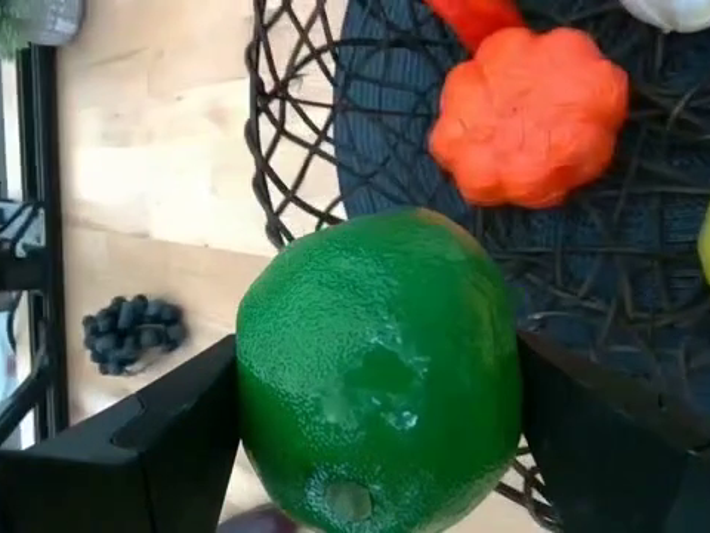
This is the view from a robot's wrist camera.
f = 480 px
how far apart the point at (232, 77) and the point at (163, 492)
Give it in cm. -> 37.7 centimetres.
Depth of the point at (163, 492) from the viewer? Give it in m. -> 0.063 metres.
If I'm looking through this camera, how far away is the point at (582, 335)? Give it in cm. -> 23.9 centimetres.
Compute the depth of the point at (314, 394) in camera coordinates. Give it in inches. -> 3.1 inches.
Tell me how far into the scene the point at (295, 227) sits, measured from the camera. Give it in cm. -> 35.6 centimetres.
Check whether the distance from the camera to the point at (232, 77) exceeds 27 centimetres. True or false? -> True.
